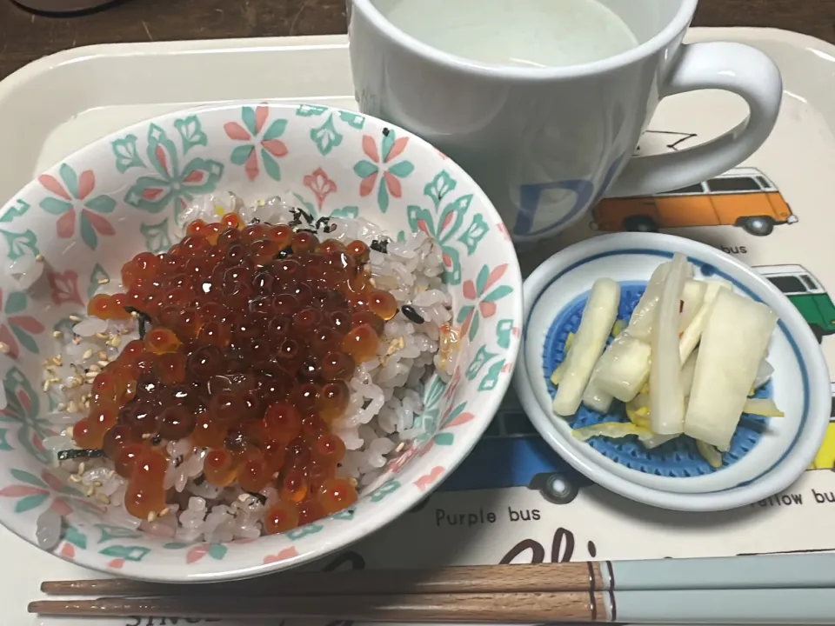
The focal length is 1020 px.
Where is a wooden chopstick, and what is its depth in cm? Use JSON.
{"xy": [363, 584], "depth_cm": 25.6}
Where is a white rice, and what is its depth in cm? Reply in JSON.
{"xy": [357, 423], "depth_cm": 25.5}
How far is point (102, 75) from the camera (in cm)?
36.6
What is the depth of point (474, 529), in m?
0.271
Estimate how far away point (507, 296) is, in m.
0.249
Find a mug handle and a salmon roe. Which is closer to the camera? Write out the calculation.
Mug handle: at (725, 146), depth ≈ 28.8 cm
Salmon roe: at (237, 365), depth ≈ 25.2 cm
Compare the depths: 25.2 < 28.8
Answer: salmon roe
